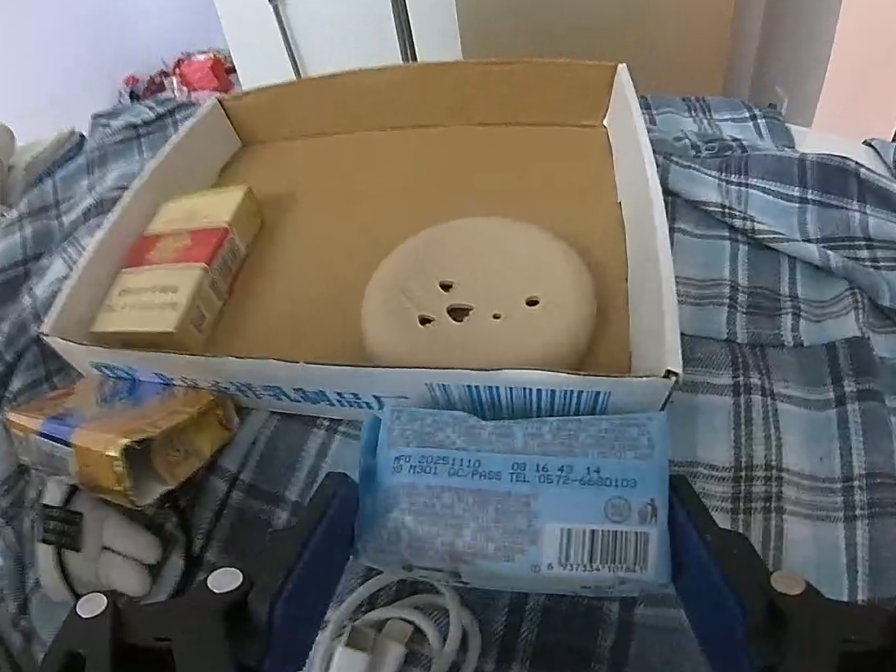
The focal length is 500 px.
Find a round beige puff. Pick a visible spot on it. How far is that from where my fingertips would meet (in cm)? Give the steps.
Where the fingertips would meet: pixel (503, 487), depth ~ 12.9 cm
Round beige puff: pixel (472, 293), depth ~ 16.6 cm
Forward = object depth - fingertip depth = 16.6 - 12.9 = 3.7 cm
Right of the fingertips ~ -1.0 cm
Down from the fingertips ~ -5.5 cm
Total distance = sqrt(forward**2 + right**2 + down**2) = sqrt(3.7**2 + (-1.0)**2 + (-5.5)**2) = 6.7 cm
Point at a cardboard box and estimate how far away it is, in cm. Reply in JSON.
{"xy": [350, 161], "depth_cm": 24.3}
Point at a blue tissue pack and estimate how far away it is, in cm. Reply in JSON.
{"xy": [554, 502], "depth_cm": 10.0}
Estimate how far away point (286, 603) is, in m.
0.07
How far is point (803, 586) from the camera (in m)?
0.07
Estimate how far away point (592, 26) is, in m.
0.76
